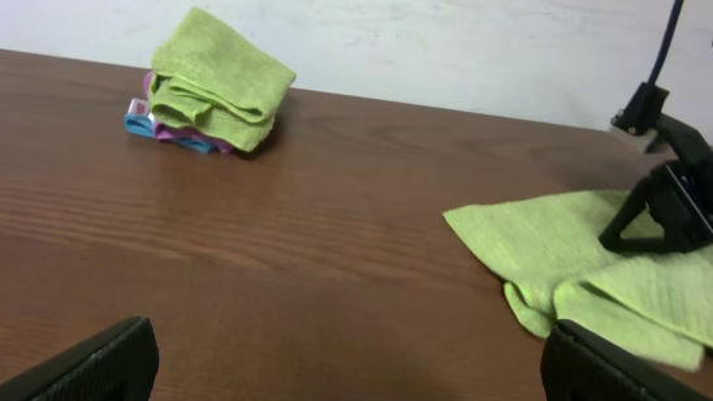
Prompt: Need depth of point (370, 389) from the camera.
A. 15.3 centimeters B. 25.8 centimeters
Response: B.

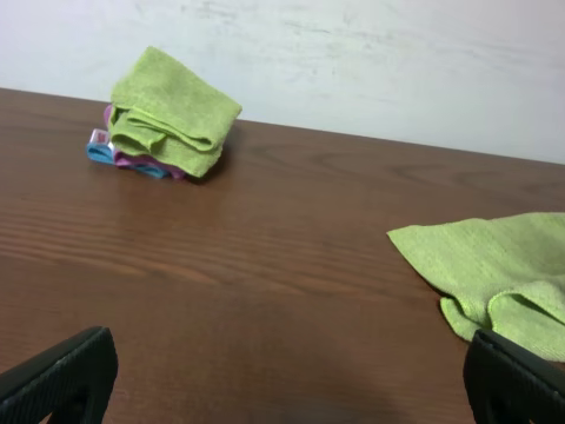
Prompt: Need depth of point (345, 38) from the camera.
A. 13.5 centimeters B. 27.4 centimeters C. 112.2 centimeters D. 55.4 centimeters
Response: D.

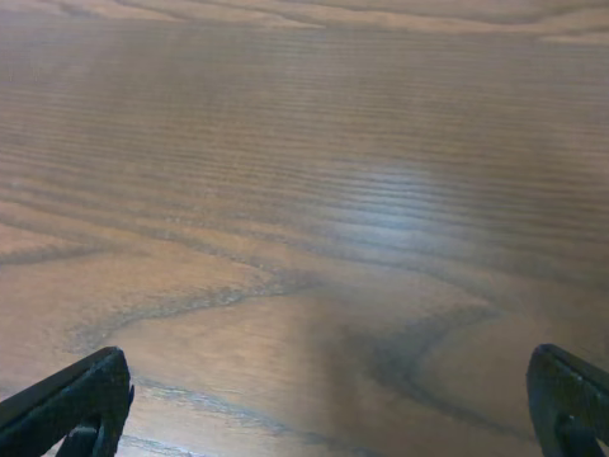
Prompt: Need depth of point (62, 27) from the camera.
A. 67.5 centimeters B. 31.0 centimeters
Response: B.

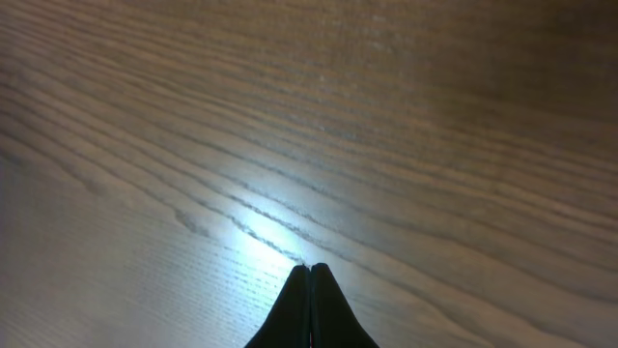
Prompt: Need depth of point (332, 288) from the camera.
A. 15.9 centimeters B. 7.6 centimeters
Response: B.

